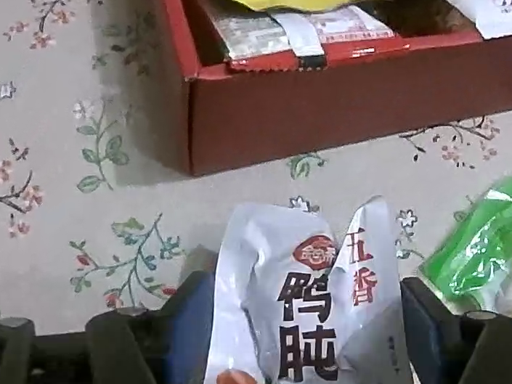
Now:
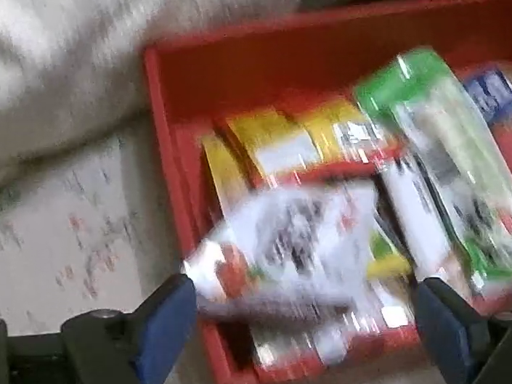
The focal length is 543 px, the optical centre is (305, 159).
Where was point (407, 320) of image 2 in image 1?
[388, 36]
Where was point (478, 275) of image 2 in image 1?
hidden
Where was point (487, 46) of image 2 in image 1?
out of view
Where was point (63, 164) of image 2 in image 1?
out of view
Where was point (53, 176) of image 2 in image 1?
out of view
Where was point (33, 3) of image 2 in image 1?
out of view
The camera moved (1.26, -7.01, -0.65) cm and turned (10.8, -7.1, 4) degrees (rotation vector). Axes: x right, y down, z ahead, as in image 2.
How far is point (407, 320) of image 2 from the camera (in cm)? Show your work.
Same point in image 1: (388, 36)
Lens distortion: too large to triangulate
Depth by eye ≈ 19.1 cm
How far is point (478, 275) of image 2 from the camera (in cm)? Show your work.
Same point in image 1: hidden, so can't triangulate
Depth by eye ≈ 25.2 cm
